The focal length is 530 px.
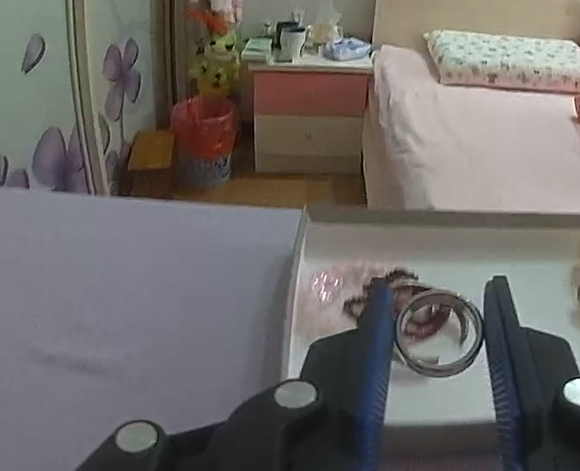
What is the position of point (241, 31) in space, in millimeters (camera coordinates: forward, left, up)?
(2162, 242, 858)

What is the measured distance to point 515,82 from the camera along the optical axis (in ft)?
5.50

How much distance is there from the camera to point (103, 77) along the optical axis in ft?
5.12

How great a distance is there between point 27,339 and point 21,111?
1018 mm

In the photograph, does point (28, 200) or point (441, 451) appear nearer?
point (441, 451)

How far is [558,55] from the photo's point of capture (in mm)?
1752

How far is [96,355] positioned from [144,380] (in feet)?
0.14

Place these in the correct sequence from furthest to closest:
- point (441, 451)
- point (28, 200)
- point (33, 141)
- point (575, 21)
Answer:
point (575, 21)
point (33, 141)
point (28, 200)
point (441, 451)

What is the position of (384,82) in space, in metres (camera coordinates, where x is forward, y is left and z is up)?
(1.763, -0.320, 0.530)

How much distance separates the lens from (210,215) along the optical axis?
1.552 feet

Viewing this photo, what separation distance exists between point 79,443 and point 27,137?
1.13 m

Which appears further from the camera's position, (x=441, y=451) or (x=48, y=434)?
(x=48, y=434)

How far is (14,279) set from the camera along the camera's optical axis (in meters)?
0.39

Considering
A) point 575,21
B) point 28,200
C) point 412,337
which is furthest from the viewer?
point 575,21

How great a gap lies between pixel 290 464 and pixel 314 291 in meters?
0.29

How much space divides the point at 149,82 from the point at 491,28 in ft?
4.72

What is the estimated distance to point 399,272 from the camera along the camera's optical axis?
37.1 centimetres

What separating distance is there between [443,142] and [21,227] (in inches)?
44.44

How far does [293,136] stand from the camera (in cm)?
202.5

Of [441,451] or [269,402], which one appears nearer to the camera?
[269,402]

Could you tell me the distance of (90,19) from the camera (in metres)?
1.41

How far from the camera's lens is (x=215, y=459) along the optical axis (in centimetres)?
7.6

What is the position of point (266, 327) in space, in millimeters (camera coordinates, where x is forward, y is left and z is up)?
(353, 17, -62)
